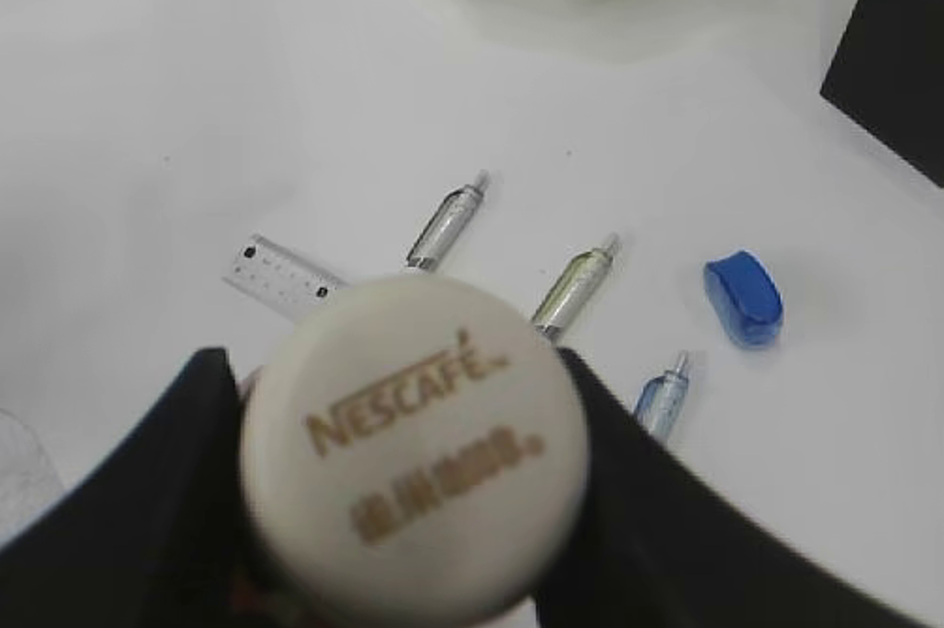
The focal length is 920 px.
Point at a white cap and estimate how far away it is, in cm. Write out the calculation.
Pixel: (414, 439)
Endpoints: (286, 578), (542, 339)
Size in pixels = √((542 - 286)² + (578 - 339)²) = 350 px
Physical size ≈ 3.2 cm
Distance = focal length × physical size / size in pixels = 920 × 3.2 / 350 = 8.4 cm
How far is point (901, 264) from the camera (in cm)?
41.9
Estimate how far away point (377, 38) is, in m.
0.535
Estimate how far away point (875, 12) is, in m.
0.387
